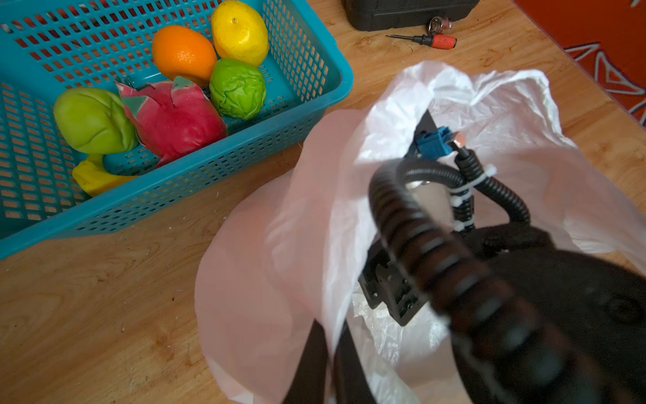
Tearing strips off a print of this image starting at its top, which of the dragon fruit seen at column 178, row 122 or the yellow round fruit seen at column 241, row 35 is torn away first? The yellow round fruit
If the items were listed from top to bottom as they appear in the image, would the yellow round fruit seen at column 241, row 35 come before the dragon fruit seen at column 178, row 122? Yes
